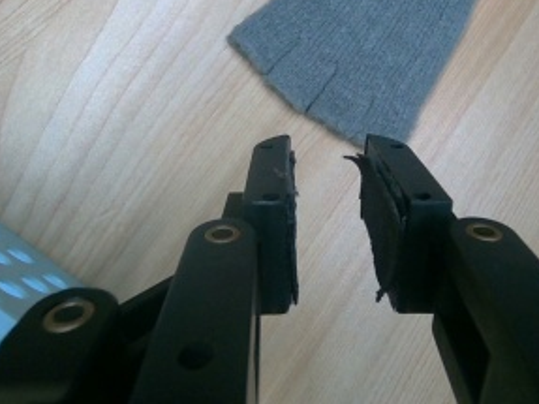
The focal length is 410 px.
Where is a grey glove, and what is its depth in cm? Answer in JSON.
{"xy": [363, 38], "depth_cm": 19.3}
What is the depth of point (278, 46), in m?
0.186
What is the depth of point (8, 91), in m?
0.168
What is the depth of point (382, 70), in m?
0.192
